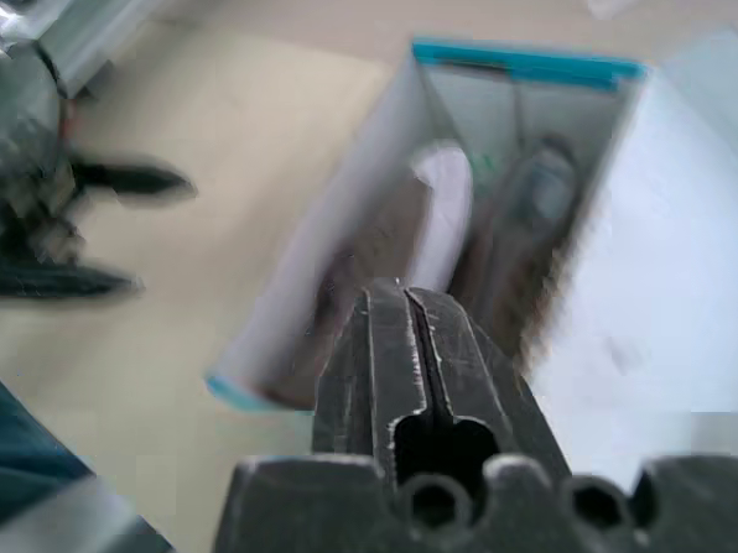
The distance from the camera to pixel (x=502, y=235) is 227 mm.
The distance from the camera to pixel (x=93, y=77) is 504 mm.
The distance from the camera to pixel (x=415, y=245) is 230 mm.
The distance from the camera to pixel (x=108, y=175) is 279 mm.
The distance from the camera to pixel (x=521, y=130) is 287 mm.
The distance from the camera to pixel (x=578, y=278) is 174 mm.
